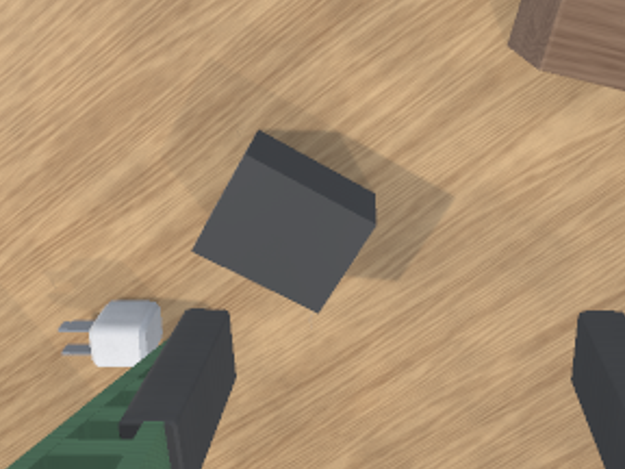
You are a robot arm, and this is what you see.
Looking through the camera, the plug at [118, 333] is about 312 millimeters away.
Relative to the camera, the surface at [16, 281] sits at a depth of 337 millimeters.
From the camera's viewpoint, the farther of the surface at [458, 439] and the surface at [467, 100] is the surface at [458, 439].
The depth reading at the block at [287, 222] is 274 millimeters.
